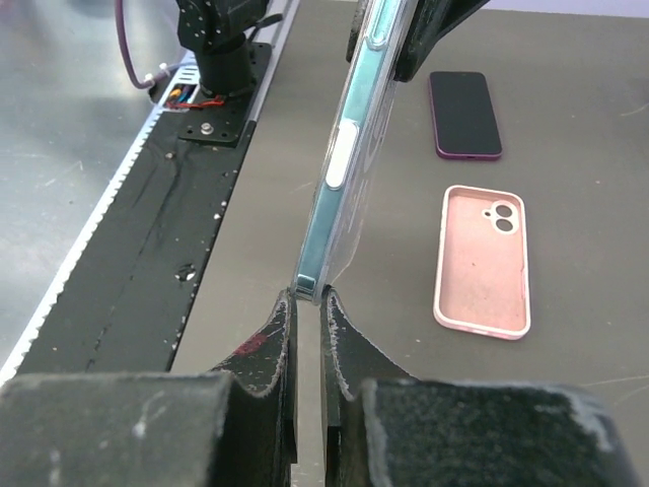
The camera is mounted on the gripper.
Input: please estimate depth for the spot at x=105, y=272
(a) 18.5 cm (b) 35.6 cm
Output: b
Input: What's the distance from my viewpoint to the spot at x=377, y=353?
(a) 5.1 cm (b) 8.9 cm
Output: b
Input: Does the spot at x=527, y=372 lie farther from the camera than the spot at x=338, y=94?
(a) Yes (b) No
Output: b
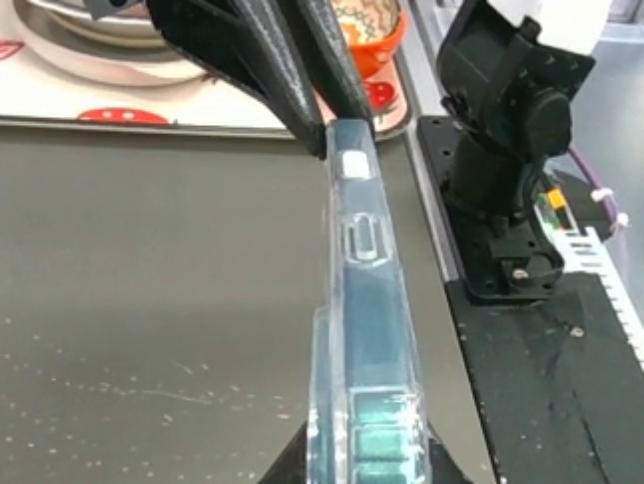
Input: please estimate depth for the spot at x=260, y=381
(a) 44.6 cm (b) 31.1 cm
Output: a
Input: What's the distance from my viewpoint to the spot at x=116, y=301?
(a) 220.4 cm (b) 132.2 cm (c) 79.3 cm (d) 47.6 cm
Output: d
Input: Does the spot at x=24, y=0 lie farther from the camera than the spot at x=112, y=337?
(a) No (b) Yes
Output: b
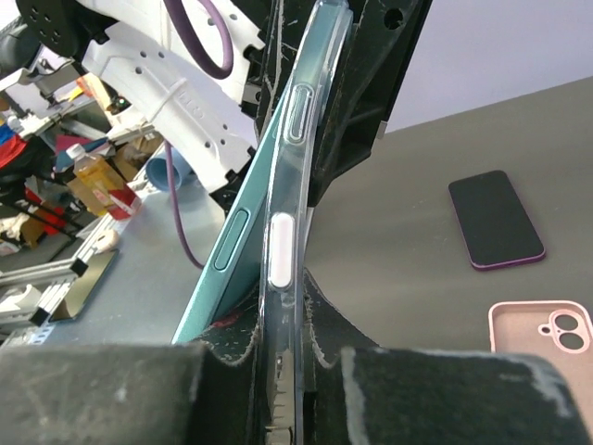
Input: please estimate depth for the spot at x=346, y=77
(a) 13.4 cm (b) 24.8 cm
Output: a
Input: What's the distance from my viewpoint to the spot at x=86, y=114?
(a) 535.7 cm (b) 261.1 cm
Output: b
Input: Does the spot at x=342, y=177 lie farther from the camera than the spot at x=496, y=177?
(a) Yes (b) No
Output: a
